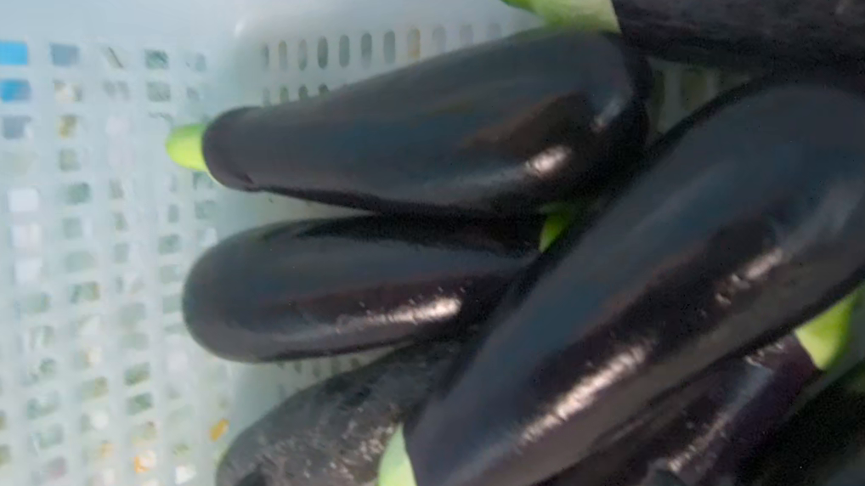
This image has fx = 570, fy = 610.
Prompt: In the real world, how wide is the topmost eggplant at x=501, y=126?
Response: Around 3.8 cm.

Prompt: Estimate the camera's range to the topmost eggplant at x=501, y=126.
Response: Around 13.6 cm.

